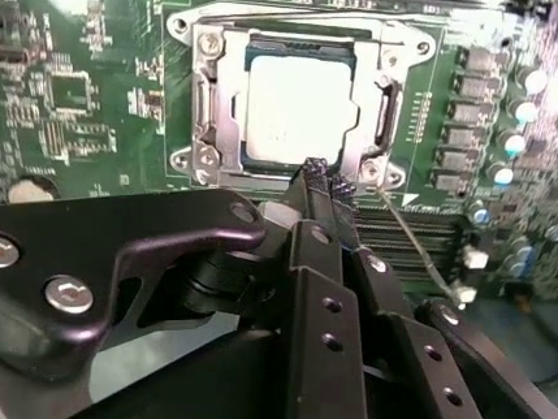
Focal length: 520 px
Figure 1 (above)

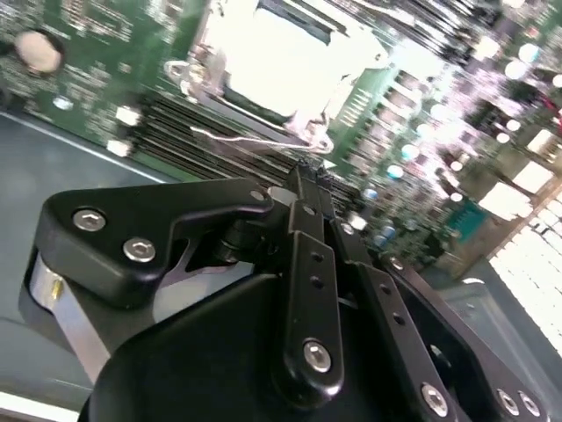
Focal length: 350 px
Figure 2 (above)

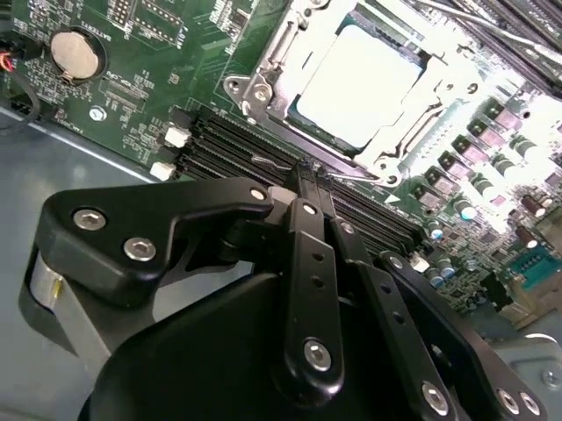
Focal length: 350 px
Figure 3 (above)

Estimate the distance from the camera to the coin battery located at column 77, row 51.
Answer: about 150 millimeters
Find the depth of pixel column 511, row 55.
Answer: about 148 millimeters
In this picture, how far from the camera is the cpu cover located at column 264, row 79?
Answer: about 154 millimeters
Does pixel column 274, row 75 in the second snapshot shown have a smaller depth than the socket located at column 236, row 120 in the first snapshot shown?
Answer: yep
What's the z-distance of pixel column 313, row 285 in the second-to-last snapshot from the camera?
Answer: about 81 millimeters
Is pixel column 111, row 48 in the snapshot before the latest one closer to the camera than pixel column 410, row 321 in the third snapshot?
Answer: nope
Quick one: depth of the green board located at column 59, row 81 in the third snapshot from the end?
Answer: about 210 millimeters
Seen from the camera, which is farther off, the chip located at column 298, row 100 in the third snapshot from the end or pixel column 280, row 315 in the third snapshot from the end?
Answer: the chip located at column 298, row 100 in the third snapshot from the end
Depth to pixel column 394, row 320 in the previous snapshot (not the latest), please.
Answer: about 82 millimeters
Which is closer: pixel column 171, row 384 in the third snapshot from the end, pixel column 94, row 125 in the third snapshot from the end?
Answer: pixel column 171, row 384 in the third snapshot from the end
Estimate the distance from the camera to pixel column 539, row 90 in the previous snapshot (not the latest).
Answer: about 177 millimeters
